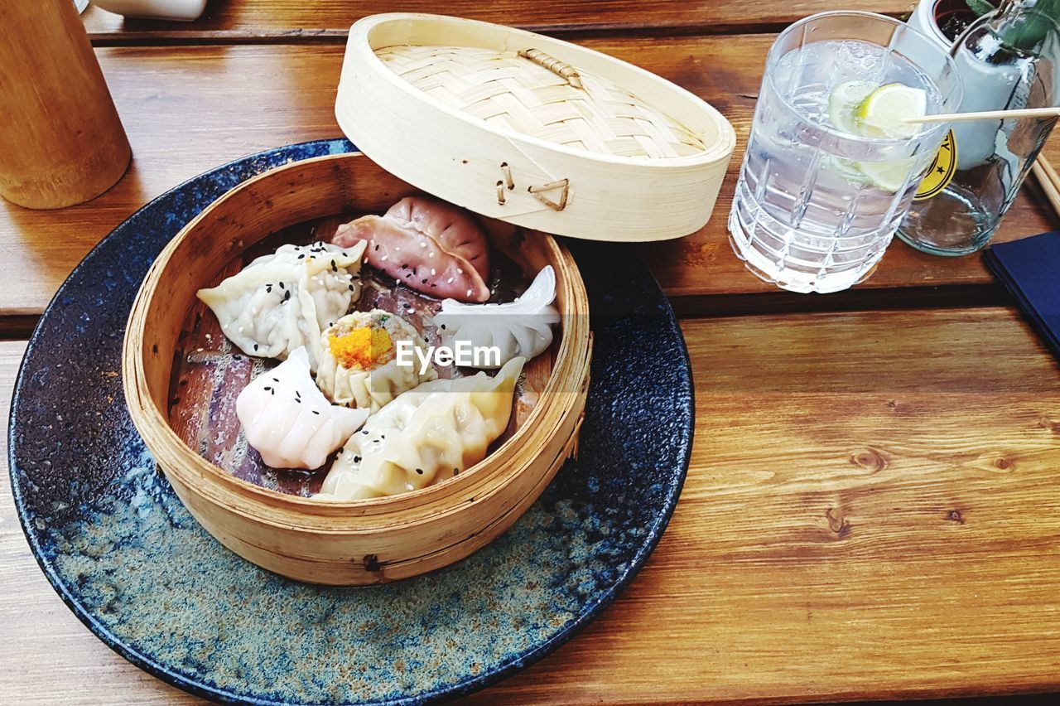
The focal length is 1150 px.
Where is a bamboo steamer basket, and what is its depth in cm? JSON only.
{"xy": [344, 523], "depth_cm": 39.9}
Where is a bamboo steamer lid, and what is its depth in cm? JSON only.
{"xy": [532, 128], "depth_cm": 47.7}
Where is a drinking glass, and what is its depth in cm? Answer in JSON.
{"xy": [828, 166], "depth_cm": 47.2}
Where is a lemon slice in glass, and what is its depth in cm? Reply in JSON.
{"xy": [892, 111], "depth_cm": 46.4}
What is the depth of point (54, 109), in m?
0.514
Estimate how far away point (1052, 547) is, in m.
0.454
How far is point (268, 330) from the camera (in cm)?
48.9
